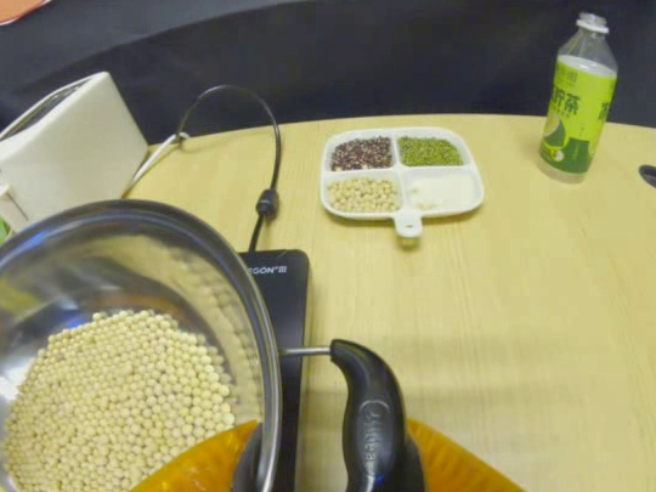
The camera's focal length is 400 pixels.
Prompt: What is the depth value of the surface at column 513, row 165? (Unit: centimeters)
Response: 39.8 cm

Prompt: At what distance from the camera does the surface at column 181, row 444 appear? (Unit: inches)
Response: 6.6 in

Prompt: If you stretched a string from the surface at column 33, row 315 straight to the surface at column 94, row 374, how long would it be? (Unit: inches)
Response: 2.9 in

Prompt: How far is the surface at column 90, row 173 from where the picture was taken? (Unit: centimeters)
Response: 36.9 cm

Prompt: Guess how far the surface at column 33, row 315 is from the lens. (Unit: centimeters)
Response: 21.5 cm

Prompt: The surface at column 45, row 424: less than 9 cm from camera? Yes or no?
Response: no

